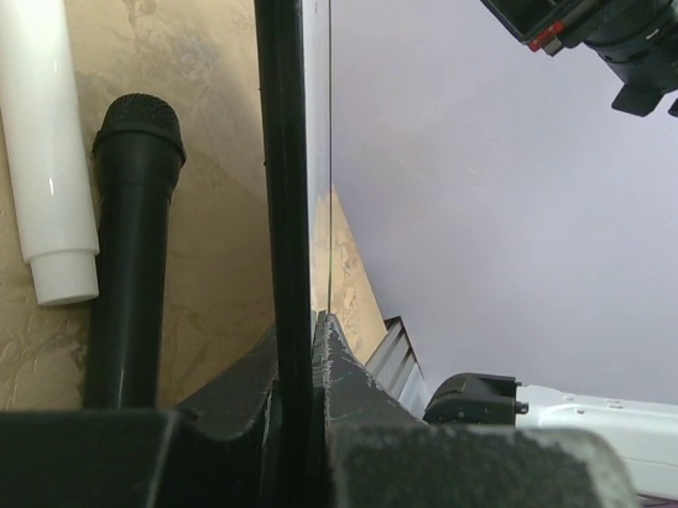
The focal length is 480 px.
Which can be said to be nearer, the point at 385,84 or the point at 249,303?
the point at 249,303

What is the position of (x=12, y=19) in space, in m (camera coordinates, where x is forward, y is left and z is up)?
(0.219, 0.152, 0.109)

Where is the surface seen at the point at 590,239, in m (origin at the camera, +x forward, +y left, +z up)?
(0.593, -0.310, 0.018)

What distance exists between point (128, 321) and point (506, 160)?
0.513 m

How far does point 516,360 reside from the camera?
2.146 ft

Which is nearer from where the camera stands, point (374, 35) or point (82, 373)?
point (82, 373)

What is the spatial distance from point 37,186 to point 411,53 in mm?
518

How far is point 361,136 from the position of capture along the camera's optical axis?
659mm

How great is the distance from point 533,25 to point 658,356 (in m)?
0.511

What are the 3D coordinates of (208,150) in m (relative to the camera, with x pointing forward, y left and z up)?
(0.387, 0.105, 0.084)

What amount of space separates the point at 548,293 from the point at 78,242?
22.28 inches

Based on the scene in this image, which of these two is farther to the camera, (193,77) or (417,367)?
(417,367)

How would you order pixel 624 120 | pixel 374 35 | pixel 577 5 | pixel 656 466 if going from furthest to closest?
pixel 374 35 → pixel 624 120 → pixel 656 466 → pixel 577 5

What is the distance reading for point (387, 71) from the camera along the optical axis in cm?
63.0

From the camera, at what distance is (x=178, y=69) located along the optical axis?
0.383 metres

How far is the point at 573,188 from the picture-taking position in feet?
1.929

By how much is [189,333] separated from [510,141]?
1.540ft

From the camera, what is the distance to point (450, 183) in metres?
0.634

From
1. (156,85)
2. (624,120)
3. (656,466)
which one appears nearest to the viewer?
(656,466)

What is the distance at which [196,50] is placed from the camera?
418 millimetres

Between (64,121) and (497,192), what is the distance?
0.516 m

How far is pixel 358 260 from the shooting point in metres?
0.644

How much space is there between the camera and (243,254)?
1.267ft
